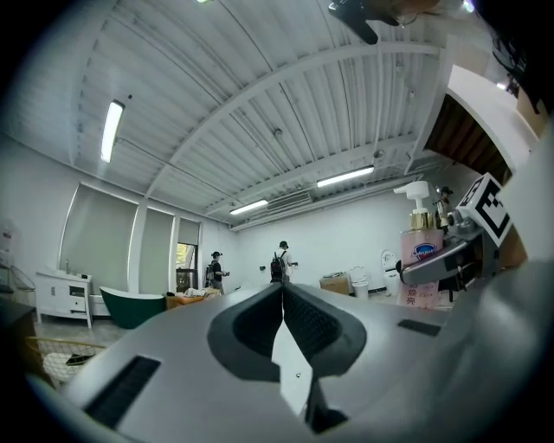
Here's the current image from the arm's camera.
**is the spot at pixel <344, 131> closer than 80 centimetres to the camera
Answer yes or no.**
No.

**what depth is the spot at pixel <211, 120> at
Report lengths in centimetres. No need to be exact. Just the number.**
122

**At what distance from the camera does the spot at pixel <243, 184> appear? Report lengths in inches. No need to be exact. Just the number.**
110

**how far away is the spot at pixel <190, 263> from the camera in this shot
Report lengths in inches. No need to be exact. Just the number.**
126

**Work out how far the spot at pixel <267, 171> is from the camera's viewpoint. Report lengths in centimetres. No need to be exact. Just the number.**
249

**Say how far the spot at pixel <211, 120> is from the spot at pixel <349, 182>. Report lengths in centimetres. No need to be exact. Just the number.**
322

